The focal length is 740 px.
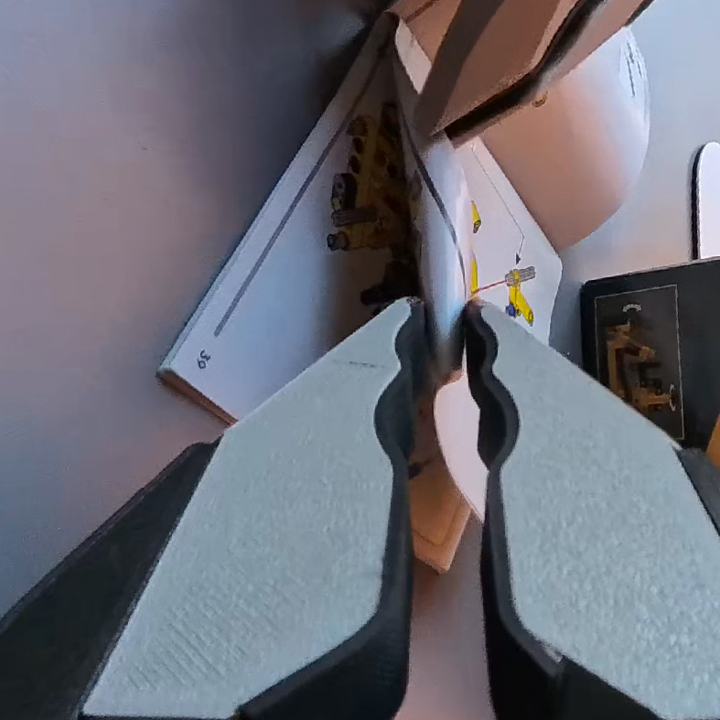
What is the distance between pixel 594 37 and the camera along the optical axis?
16.8 centimetres

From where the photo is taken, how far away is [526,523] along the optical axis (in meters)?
0.082

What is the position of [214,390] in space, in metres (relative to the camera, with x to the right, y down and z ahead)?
(-0.029, 0.006, 0.160)

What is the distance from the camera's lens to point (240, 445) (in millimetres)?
98

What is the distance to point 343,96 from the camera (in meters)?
0.190

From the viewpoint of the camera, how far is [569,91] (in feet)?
0.760

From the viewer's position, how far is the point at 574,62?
16.6cm

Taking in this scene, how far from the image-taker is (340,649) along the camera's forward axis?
69 millimetres

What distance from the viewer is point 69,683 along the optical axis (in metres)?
0.070

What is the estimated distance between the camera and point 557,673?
6.6 cm
